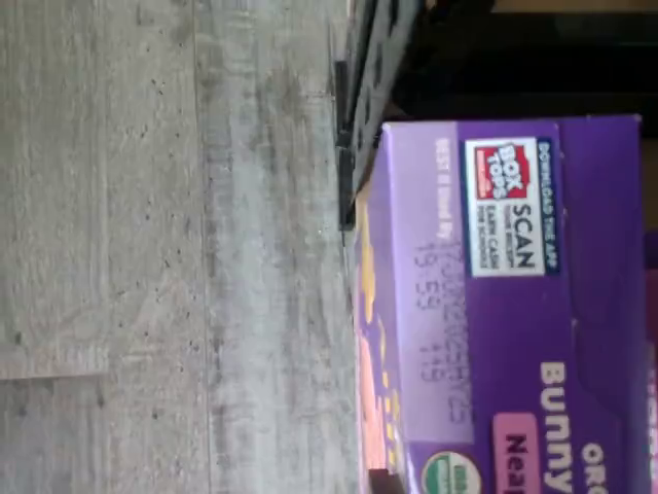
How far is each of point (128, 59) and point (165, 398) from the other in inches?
8.32

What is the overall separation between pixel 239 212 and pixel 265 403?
0.118 metres

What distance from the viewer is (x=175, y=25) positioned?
0.396 meters

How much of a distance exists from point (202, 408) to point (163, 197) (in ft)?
0.428

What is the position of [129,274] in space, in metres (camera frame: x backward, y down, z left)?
(-0.378, 0.010, 0.127)

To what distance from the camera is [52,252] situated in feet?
1.235

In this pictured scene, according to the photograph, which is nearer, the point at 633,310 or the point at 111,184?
the point at 633,310

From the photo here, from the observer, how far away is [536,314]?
115 millimetres

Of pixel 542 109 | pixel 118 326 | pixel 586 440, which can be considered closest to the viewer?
pixel 586 440

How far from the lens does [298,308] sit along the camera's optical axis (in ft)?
1.256

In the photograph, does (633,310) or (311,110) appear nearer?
(633,310)

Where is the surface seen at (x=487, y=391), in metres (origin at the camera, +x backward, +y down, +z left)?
(-0.116, 0.025, -0.028)

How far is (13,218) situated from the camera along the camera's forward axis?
37.8cm

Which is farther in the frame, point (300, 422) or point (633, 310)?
point (300, 422)

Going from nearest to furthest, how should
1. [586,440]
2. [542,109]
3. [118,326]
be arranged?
[586,440]
[542,109]
[118,326]

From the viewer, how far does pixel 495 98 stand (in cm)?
26.8

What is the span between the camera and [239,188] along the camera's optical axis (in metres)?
0.388

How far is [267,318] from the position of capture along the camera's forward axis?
0.381 m

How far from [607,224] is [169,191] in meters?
0.313

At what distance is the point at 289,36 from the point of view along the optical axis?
1.313 feet

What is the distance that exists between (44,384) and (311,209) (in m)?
0.189

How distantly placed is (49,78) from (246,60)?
122mm

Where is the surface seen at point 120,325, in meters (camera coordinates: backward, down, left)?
(-0.374, 0.041, 0.130)
